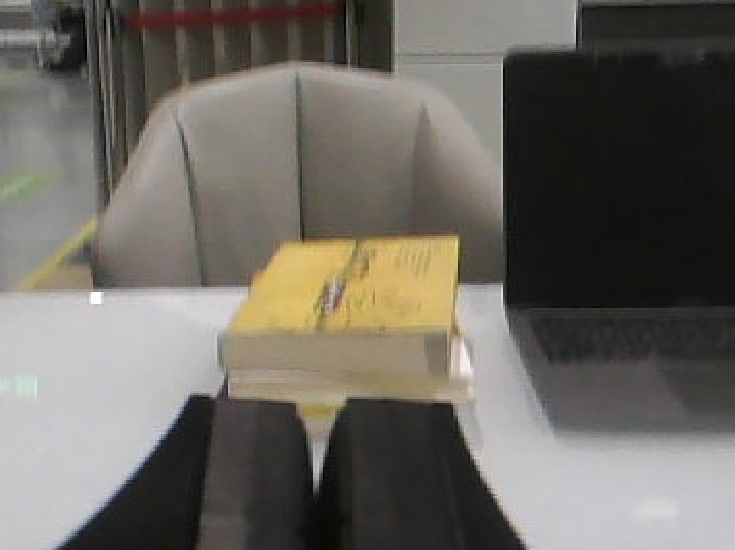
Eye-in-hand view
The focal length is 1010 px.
Checking the surface at (129,530) against the surface at (348,85), the farther from the camera turns out to be the surface at (348,85).
Checking the surface at (545,513) against the surface at (193,147), the farther from the camera turns out to be the surface at (193,147).
Checking the surface at (369,114) against the surface at (346,522), the farther from the camera turns out to be the surface at (369,114).
In this image, the depth of the surface at (326,180) is roughly 119.0 centimetres.
Taking depth into account, the surface at (326,180) and the surface at (346,522) are 110.7 centimetres apart.
The surface at (193,147) lies at a distance from the surface at (369,114) of about 20.9 centimetres.
